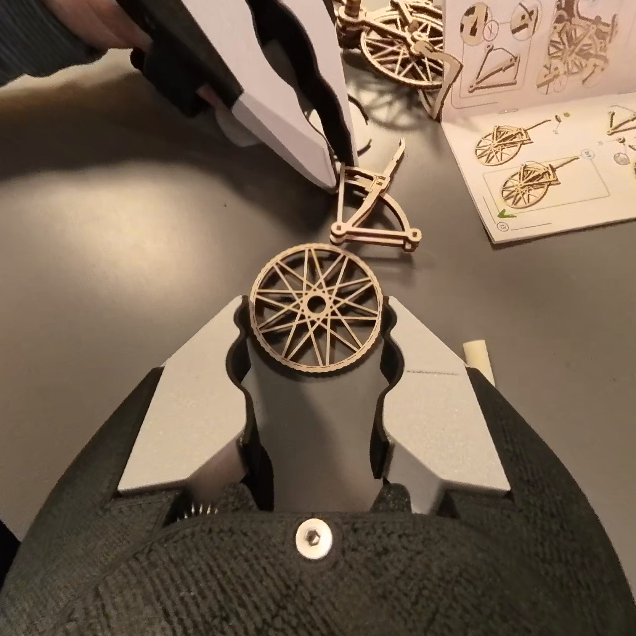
Given the surface at 431,505 and the surface at 426,210, return the one closer to the camera. -> The surface at 431,505.
distance camera the spoked wheel at 316,308
Report lengths in cm. -> About 16 centimeters.
Give me the range from the camera to the surface at 269,137. Report lengths in cm. -> About 14 centimeters.
Compare the surface at 0,480 with the surface at 429,79: which one is closer to the camera? -> The surface at 0,480.
What depth does the camera see the surface at 382,411 at? Report lengths in cm. -> About 8 centimeters.
From the camera, how far is the surface at 170,615? Report lengths in cm. -> About 4 centimeters.
Now find how far the spoked wheel at 316,308 is from the surface at 269,137. Report lengths in cm. -> About 8 centimeters.
Estimate the real-world distance between the surface at 0,480 and the surface at 426,210. Report lengths in cm. -> About 24 centimeters.
